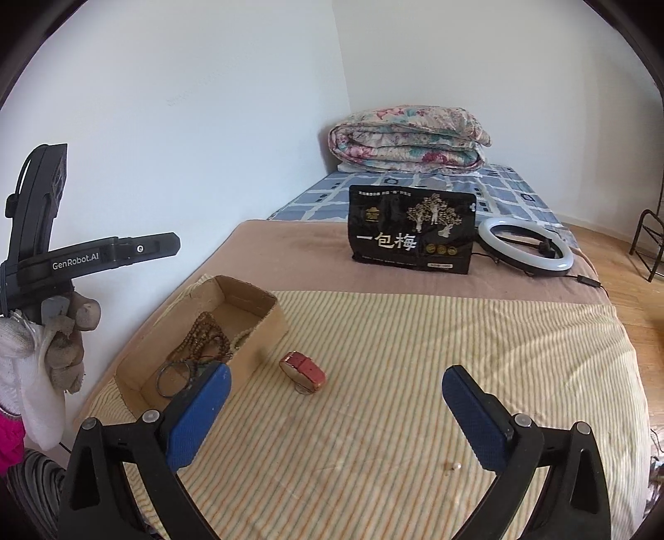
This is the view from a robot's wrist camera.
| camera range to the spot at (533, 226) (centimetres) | 51.1 |
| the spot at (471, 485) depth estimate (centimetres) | 17.3 |
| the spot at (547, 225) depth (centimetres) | 57.3 |
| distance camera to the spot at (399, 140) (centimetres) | 98.4 |
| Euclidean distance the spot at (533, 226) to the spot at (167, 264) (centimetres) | 93.2 |
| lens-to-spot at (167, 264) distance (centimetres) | 51.6 |
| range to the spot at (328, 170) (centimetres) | 120.3 |
